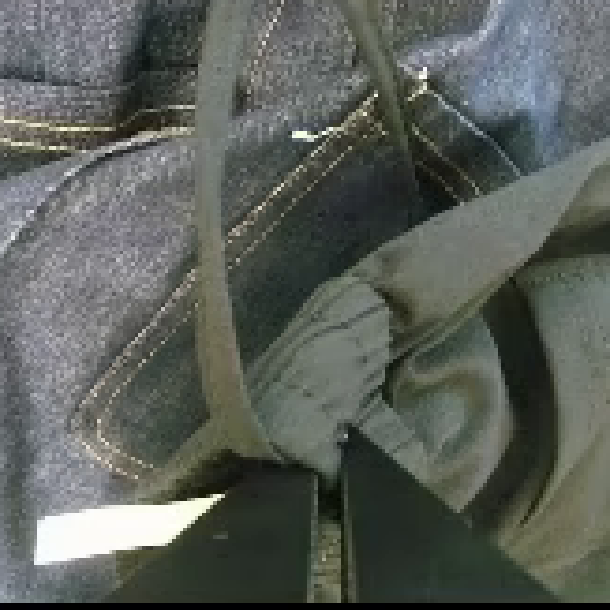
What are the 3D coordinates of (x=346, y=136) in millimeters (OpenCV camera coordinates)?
(11, -46, 246)

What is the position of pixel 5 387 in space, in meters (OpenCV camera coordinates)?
(-0.088, 0.024, 0.265)

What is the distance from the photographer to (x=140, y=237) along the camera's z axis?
0.251 m

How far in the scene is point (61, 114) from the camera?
25.3cm

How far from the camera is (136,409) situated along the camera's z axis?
27.7 cm

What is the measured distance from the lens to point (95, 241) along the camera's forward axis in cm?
25.0

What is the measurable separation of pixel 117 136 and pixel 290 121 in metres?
0.052

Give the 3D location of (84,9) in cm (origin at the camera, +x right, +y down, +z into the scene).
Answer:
(-6.0, -8.1, 24.6)

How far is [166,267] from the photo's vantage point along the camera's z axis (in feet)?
0.844

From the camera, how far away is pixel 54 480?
0.280 meters

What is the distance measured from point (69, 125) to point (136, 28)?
33 millimetres

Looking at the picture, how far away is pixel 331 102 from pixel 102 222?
7.0 centimetres

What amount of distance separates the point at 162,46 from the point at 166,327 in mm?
80

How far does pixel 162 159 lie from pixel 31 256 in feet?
0.152

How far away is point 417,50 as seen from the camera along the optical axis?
23.5 centimetres

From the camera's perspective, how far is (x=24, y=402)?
0.881 ft

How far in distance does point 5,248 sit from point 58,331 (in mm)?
29

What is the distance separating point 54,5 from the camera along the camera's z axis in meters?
0.245
